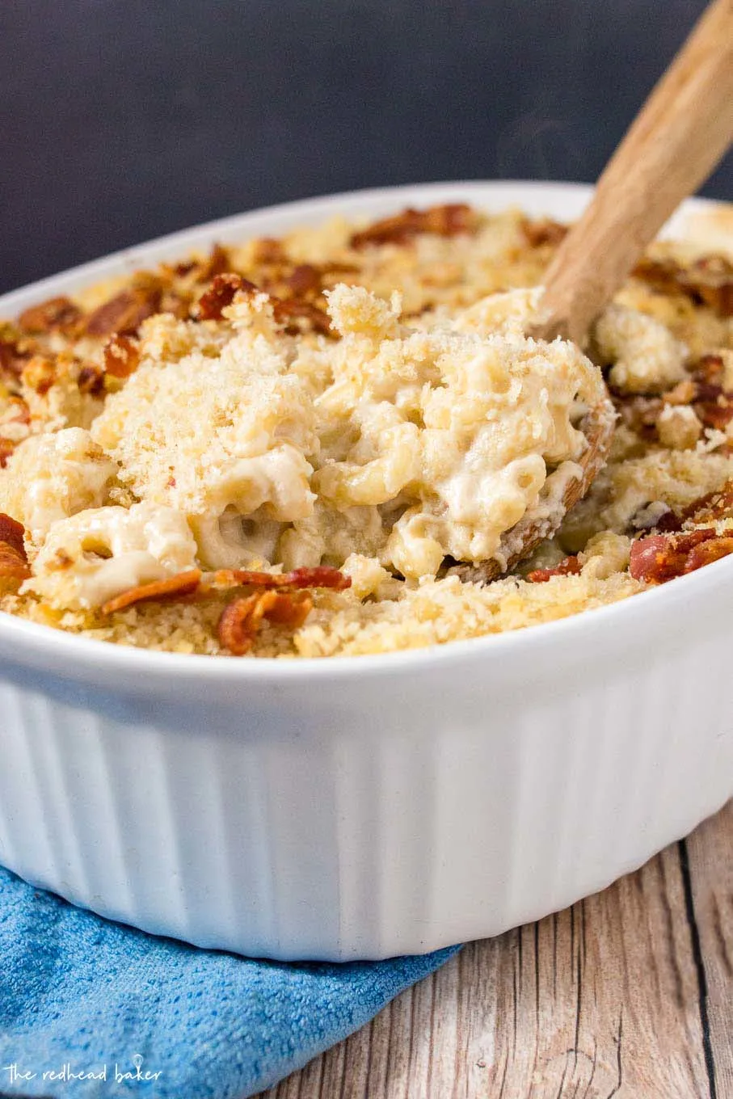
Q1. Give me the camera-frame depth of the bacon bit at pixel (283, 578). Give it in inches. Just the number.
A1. 20.6

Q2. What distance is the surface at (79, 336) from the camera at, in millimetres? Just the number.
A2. 711

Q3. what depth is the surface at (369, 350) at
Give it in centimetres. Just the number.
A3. 57.2

